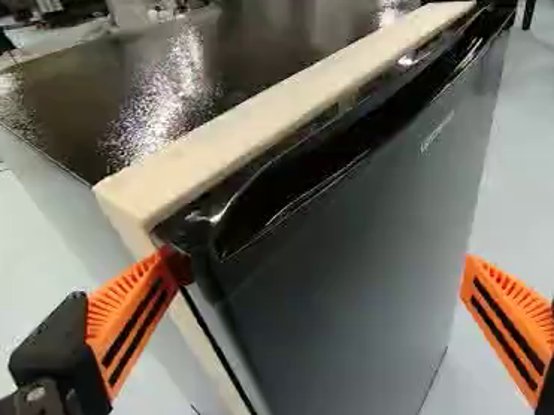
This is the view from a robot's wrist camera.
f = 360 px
Hey, which is nearer the camera, the spot at (88,391) or the spot at (187,269)?
Options: the spot at (88,391) | the spot at (187,269)
the spot at (88,391)
Hey, which is nearer the camera, the spot at (383,209) or the spot at (105,169)?
Options: the spot at (105,169) | the spot at (383,209)
the spot at (105,169)
Hey, which is nearer the camera, the spot at (209,141) or the spot at (523,312)?
Options: the spot at (523,312) | the spot at (209,141)
the spot at (523,312)
In this picture, how far from the camera is the spot at (72,226)?
Options: 704 mm | 327 mm
327 mm
